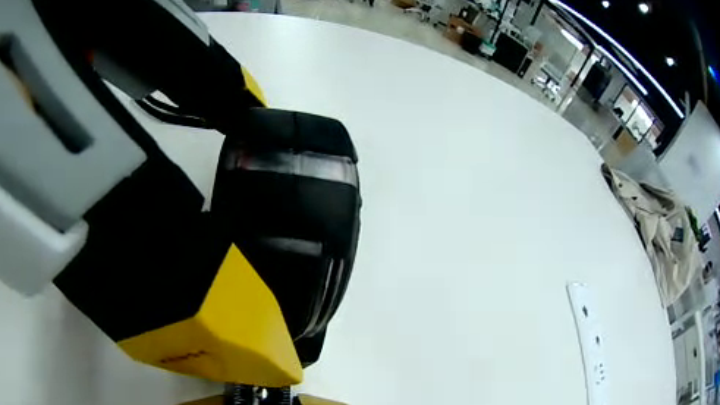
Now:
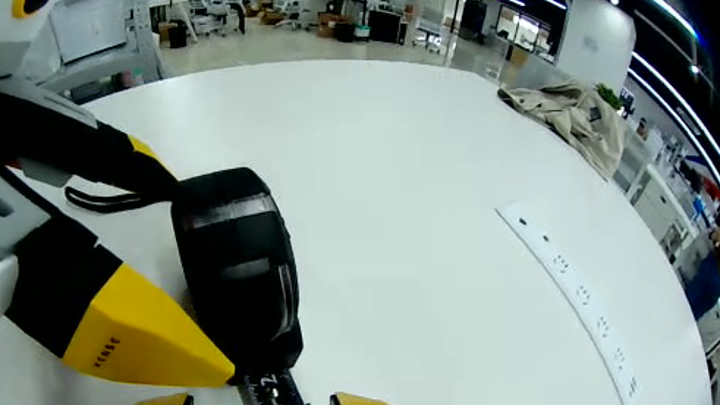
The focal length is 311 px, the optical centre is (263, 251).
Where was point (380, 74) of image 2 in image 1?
[498, 93]
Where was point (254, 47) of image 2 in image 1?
[378, 23]
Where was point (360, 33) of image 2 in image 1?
[485, 49]
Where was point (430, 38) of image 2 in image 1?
[549, 84]
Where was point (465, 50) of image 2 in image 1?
[578, 110]
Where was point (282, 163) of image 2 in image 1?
[373, 139]
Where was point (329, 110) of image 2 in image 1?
[438, 106]
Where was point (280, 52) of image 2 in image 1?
[403, 36]
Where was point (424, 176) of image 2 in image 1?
[511, 216]
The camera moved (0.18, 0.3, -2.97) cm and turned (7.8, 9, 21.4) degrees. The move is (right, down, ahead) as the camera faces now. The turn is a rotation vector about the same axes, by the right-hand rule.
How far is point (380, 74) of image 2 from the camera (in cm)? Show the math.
Same point in image 1: (498, 93)
Lens distortion: too large to triangulate
Estimated depth ≈ 49.3 cm
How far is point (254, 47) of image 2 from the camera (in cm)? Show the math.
Same point in image 1: (378, 23)
Lens distortion: too large to triangulate
Estimated depth ≈ 306.3 cm
